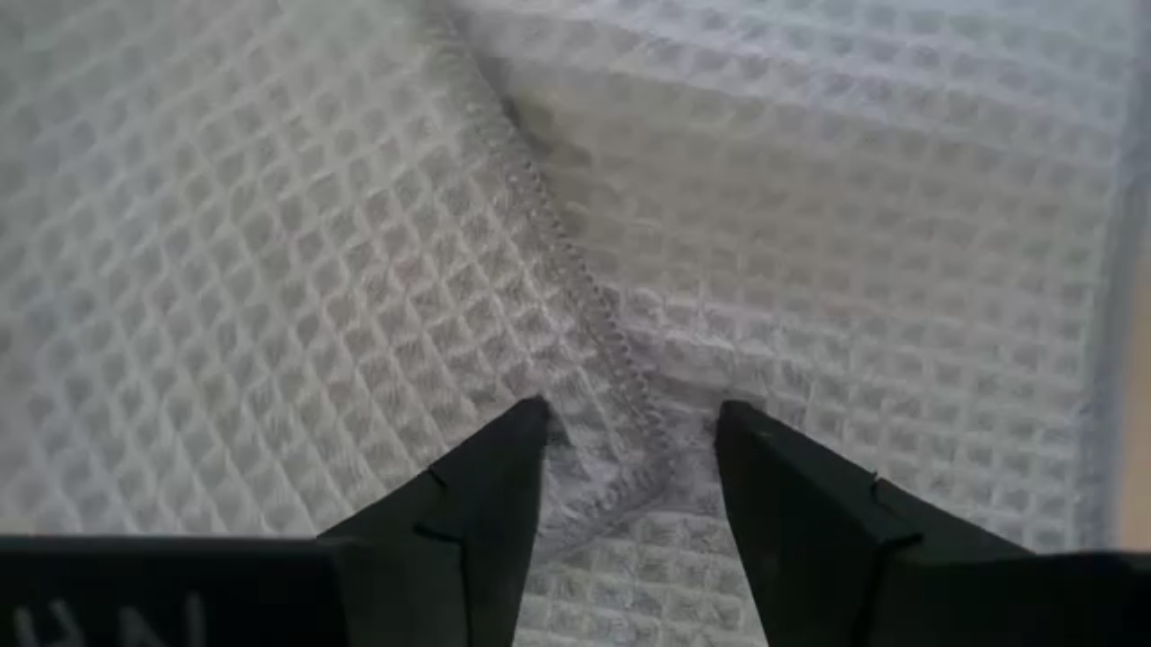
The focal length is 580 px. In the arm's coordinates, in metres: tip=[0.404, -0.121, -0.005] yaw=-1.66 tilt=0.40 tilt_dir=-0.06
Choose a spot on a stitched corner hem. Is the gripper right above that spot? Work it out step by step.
Stitched corner hem: at (628, 471)
Where the gripper would land: (634, 430)
Error right in the image ≈ -0.001 m
Error up in the image ≈ -0.007 m
Image right, in the arm's axes = (cos(yaw), sin(yaw)) = (cos(-1.66), sin(-1.66)) = (-0.089, -0.996)
Image up, in the arm's axes = (-sin(yaw), cos(yaw)) = (0.996, -0.089)
Move = error right × image right + error up × image up = -0.001 × (-0.089, -0.996) + (-0.007) × (0.996, -0.089) = (-0.007, 0.002) m
Goal = tip + move = (0.404, -0.121) + (-0.007, 0.002) = (0.397, -0.119) m
Distance to move = √((-0.007)² + 0.002²) = 0.007 m
Lined up (within 0.02 m)? 0.007 < 0.02, so yes
